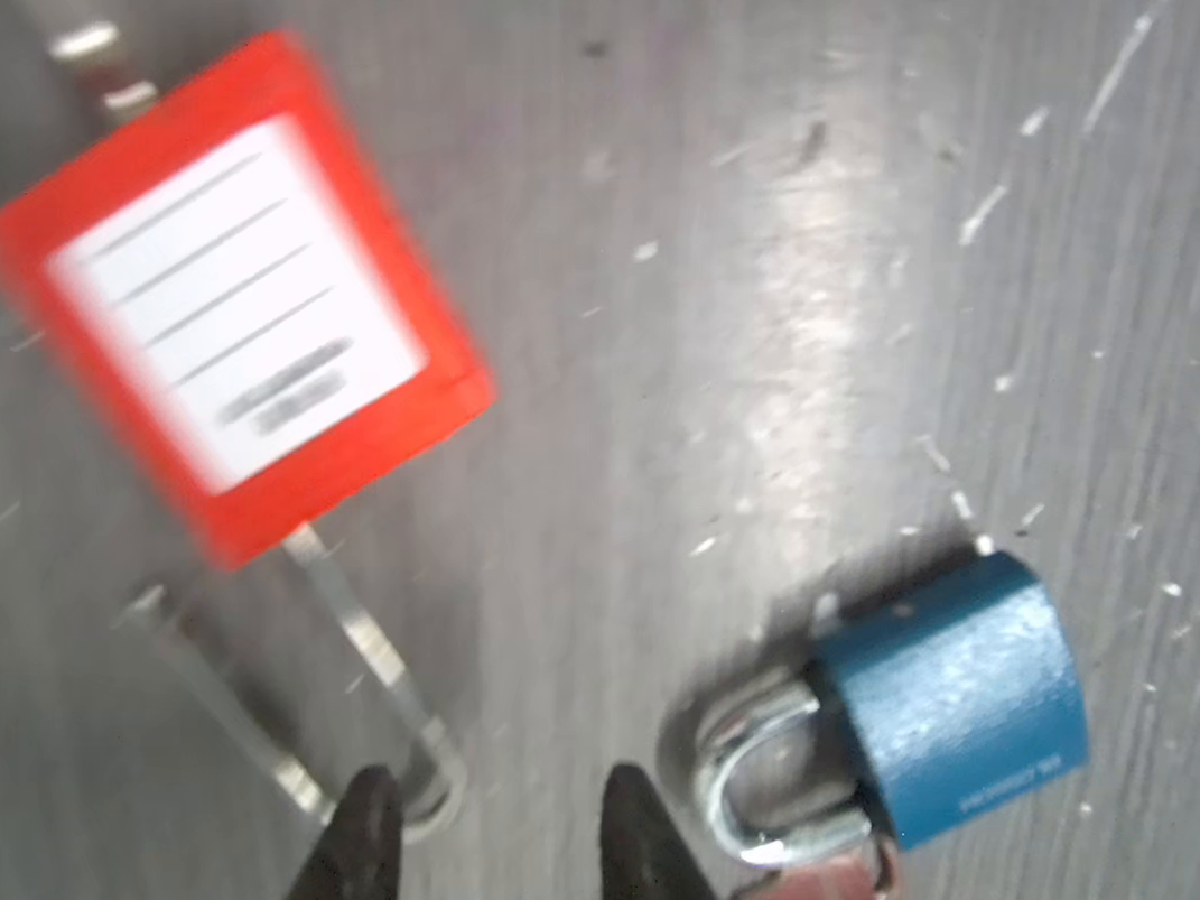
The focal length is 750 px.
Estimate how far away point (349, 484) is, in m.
0.090
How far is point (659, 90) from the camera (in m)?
0.102
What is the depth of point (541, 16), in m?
0.098
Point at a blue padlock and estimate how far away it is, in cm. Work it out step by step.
Location: (949, 678)
Edges: (706, 823), (1066, 643)
Span in pixels = √((1066 - 706)² + (823 - 643)²) = 402 px
Real span ≈ 6.2 cm
Distance from the camera = focal length × real span / span in pixels = 750 × 6.2 / 402 = 11.6 cm
